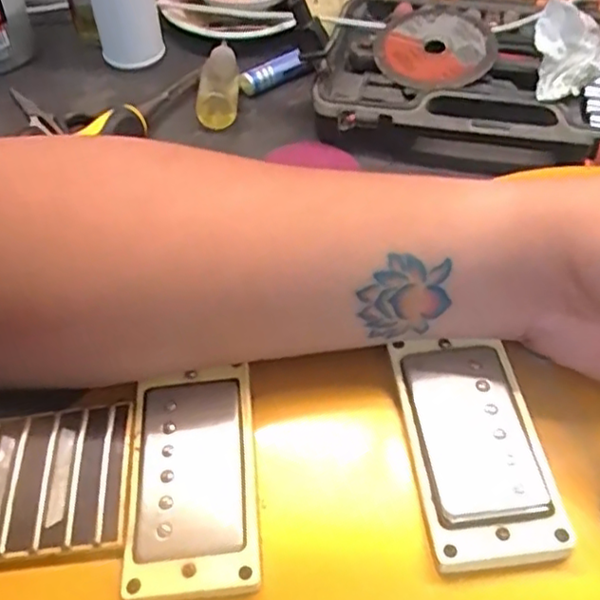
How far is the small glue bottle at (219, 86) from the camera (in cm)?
47.8
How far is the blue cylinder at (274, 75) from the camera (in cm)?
49.2
